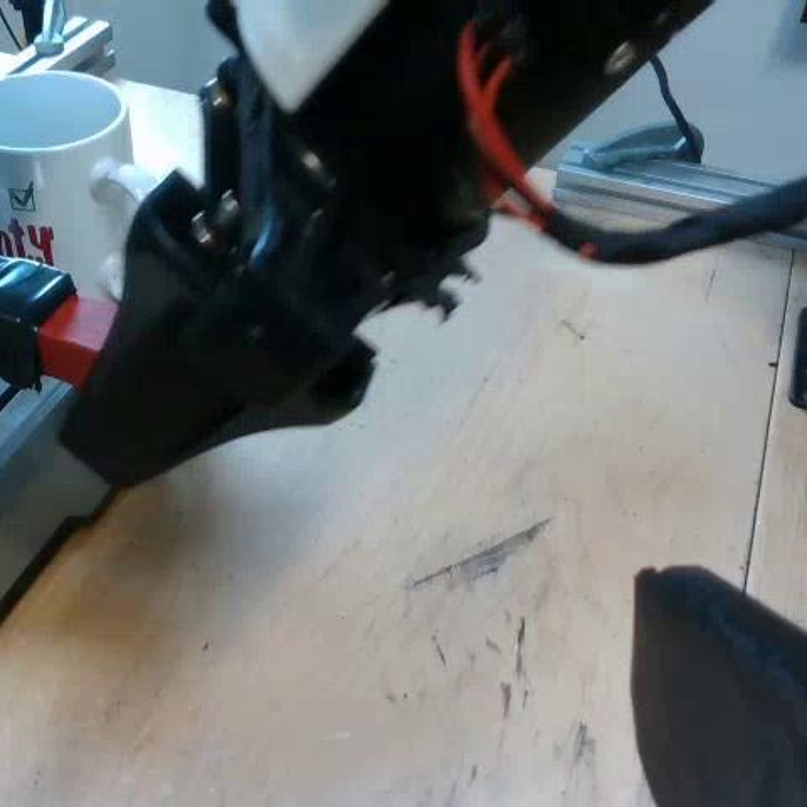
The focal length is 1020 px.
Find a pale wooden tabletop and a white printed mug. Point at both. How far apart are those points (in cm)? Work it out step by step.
Pale wooden tabletop: pixel (454, 538), depth ≈ 41.0 cm
White printed mug: pixel (42, 160), depth ≈ 44.7 cm
Offset in the image plane ≈ 23.7 cm
Depth offset = 44.7 - 41.0 = 3.7 cm
Straight-line distance = √(offset in the image plane² + depth offset²) = √(23.7² + 3.7²) = 24.0 cm
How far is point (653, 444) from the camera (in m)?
0.451
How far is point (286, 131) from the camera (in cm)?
19.0
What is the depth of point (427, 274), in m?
0.210
